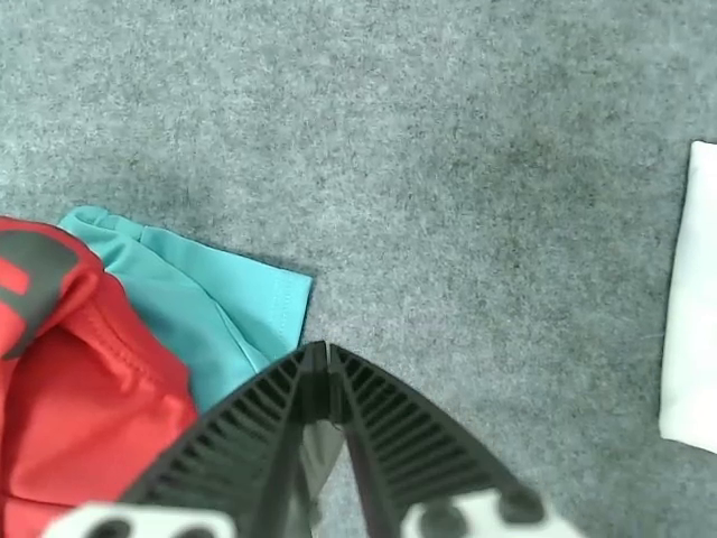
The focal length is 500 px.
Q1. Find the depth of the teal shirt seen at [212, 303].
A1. About 24.9cm

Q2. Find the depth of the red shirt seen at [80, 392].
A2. About 18.3cm

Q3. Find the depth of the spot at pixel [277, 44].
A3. About 27.0cm

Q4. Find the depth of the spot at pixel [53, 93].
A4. About 27.8cm

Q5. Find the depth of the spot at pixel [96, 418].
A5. About 18.4cm

